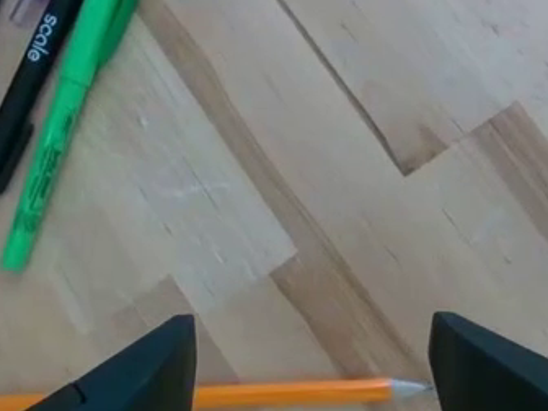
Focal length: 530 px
(1) Quick one, camera's view: which side of the green marker at pixel (x=67, y=116) is farther from the gripper, left or right?
Solution: Left
(2) To approach the green marker at pixel (x=67, y=116), should a gripper at the image's centre head left or right in the picture?
Solution: Left
